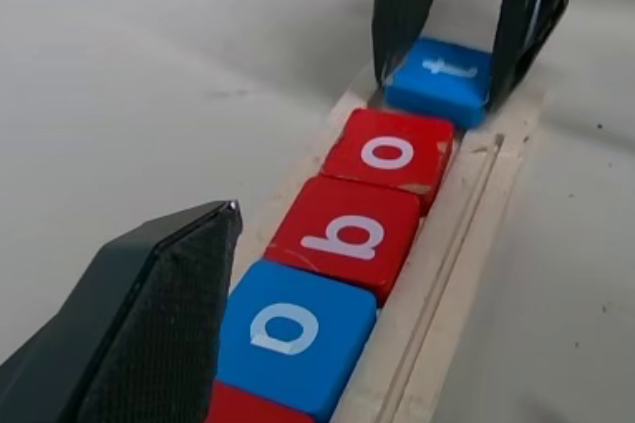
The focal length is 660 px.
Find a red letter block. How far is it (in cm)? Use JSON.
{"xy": [345, 231], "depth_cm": 15.9}
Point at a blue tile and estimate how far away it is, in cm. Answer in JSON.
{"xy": [297, 327], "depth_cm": 13.8}
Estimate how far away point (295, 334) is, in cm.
13.7
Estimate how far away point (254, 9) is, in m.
0.259
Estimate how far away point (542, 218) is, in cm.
17.5
